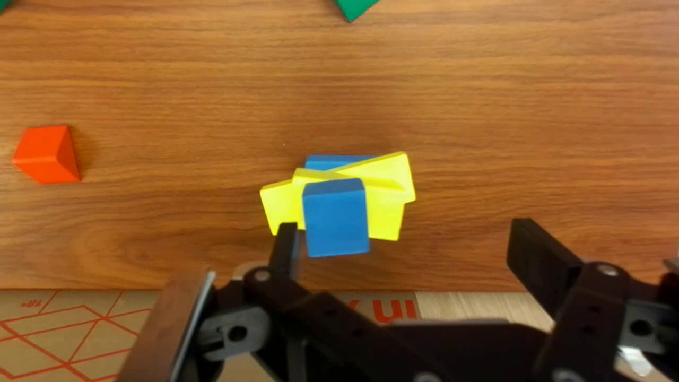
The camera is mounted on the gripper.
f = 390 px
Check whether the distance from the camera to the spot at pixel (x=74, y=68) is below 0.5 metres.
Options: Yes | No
Yes

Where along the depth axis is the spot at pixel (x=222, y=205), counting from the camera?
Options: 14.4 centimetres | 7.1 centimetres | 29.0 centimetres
29.0 centimetres

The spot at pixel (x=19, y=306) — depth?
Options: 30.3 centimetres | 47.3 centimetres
30.3 centimetres

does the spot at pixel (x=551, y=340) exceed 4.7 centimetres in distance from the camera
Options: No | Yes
Yes

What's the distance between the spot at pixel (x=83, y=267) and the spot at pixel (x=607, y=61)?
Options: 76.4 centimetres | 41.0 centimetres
41.0 centimetres

